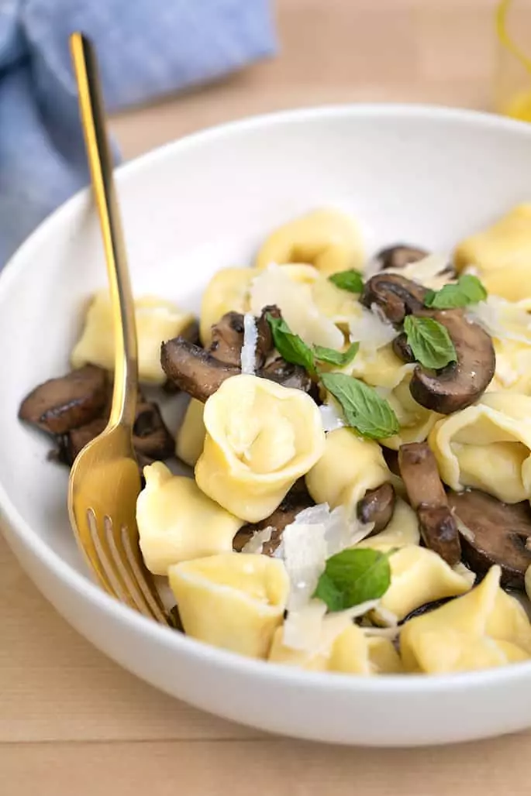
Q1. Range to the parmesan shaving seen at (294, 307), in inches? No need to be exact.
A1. roughly 17 in

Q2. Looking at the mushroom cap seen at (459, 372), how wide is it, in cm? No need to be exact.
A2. roughly 3 cm

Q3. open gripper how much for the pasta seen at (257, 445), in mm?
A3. roughly 32 mm

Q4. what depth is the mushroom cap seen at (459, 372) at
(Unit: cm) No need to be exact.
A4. roughly 41 cm

